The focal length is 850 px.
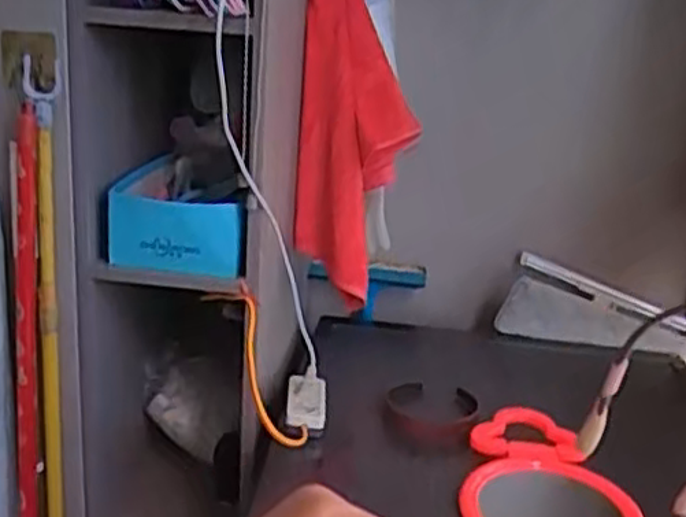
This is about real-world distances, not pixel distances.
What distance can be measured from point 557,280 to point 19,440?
86.9 cm

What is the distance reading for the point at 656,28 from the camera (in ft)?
4.508

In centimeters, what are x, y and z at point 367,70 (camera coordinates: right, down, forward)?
(3.4, -25.5, 116.5)

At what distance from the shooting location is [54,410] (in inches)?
45.33

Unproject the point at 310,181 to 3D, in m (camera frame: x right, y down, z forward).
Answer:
(-0.049, -0.114, 1.275)

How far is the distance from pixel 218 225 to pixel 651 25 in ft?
2.627

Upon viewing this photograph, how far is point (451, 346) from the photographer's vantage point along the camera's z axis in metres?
1.409

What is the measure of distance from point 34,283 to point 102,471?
1.314 ft

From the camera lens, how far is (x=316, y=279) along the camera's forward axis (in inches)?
60.76

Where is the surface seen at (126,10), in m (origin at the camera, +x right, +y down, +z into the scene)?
(-0.271, -0.310, 1.070)

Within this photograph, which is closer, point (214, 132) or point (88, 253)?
point (88, 253)

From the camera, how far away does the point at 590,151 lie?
1.497 metres

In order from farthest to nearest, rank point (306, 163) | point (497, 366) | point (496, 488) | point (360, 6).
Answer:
point (497, 366) > point (306, 163) > point (360, 6) > point (496, 488)

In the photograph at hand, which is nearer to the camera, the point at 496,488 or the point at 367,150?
the point at 496,488

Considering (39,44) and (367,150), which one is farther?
(367,150)

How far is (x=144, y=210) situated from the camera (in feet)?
3.373

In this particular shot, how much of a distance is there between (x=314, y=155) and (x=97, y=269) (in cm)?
36.3

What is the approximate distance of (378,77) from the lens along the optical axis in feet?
3.865

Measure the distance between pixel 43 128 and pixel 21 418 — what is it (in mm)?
376

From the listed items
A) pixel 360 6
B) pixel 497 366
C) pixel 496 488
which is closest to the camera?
pixel 496 488

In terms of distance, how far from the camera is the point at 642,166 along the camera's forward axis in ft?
4.885

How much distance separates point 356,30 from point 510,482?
594mm

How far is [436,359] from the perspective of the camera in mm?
1391
